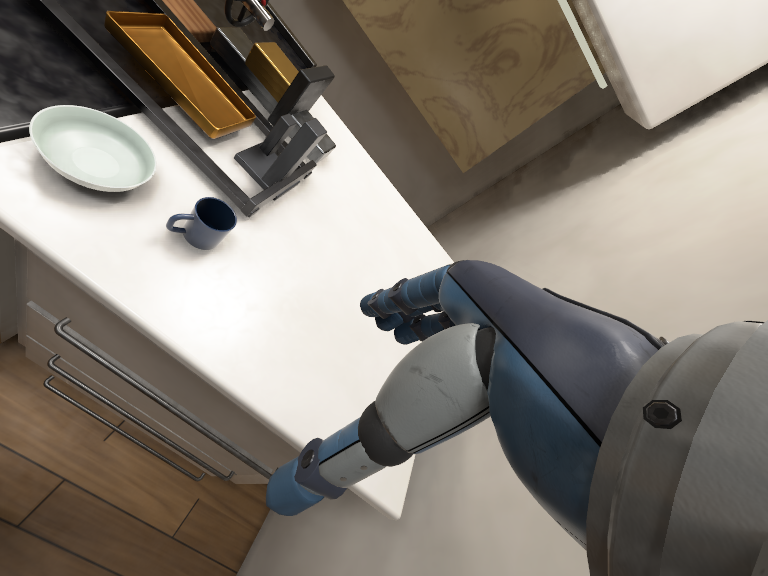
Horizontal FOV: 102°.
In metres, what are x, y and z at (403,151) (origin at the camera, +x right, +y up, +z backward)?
(0.169, 1.184, -2.711)

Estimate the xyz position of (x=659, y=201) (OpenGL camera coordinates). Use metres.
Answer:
(1.019, 0.320, -1.156)

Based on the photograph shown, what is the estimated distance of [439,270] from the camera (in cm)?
13.0

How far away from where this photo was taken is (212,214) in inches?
25.55

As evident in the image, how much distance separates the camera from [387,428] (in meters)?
0.085

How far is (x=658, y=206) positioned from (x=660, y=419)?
1.497 metres

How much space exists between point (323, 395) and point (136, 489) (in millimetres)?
966

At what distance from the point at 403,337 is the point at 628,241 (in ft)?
4.192

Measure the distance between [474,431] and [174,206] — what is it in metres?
0.987

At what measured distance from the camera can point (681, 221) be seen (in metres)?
1.019

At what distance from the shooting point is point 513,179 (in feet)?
7.887

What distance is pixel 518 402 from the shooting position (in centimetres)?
6.3

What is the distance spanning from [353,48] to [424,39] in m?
0.793

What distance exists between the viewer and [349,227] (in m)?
1.019

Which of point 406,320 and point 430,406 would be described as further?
point 406,320

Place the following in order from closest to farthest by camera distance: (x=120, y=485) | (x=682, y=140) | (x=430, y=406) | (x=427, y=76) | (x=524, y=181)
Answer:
(x=430, y=406) → (x=120, y=485) → (x=682, y=140) → (x=427, y=76) → (x=524, y=181)

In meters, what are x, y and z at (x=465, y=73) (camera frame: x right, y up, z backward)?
(0.488, 1.284, -1.870)

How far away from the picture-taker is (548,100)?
71.85 inches

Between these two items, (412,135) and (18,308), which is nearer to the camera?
(18,308)

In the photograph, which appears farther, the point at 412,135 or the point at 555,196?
the point at 412,135

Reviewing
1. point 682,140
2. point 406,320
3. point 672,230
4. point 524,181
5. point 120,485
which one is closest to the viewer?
point 406,320

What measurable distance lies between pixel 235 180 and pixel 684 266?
49.16 inches

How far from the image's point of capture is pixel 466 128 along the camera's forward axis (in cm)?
204.4
